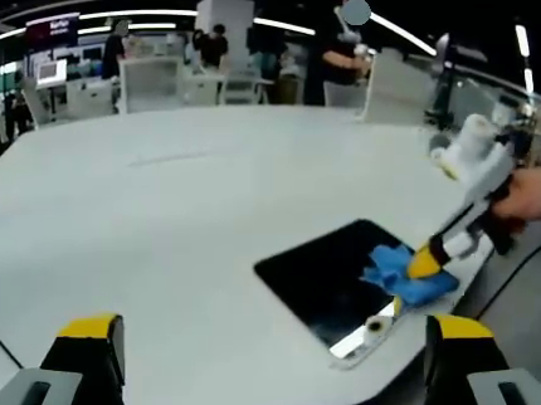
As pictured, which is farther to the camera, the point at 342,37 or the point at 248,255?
the point at 342,37

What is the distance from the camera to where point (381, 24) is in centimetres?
339.8

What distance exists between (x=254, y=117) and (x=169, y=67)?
1035mm

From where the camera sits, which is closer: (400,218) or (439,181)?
(400,218)

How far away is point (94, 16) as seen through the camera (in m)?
2.56

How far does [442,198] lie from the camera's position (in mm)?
567

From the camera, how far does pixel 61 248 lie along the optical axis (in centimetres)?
28.0

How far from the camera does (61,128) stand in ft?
2.63

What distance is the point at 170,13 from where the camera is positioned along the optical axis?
3.04 metres

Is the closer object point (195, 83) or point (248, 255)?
point (248, 255)

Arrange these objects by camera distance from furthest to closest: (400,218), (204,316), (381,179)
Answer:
1. (381,179)
2. (400,218)
3. (204,316)

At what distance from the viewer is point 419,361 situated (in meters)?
0.20

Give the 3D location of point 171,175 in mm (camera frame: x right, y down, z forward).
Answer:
(-198, -54, 510)

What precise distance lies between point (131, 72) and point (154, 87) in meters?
0.21

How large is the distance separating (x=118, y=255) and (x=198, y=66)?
11.824 feet

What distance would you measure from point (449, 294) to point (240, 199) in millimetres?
362

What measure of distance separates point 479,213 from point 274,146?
0.59 meters

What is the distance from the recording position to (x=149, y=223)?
0.36 metres

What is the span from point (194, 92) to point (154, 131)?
2.29 metres

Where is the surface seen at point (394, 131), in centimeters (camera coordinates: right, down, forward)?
(63.7, -36.3, 123.5)

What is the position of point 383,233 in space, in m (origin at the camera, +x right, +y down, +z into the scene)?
(0.180, 0.049, 0.399)

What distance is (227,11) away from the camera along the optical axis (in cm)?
315.9

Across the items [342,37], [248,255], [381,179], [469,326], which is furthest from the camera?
[342,37]
